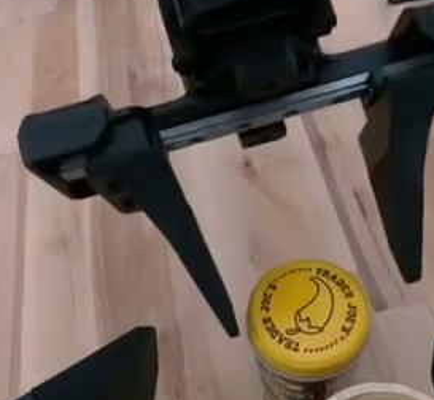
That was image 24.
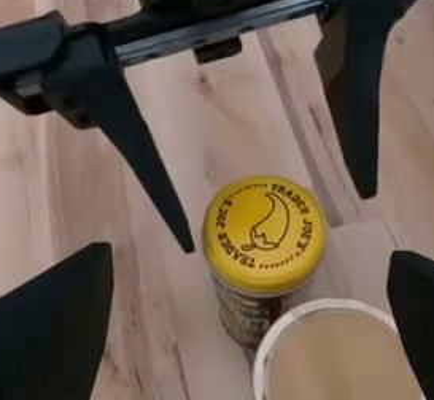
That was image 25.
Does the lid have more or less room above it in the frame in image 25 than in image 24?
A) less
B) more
A
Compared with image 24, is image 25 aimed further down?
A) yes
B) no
A
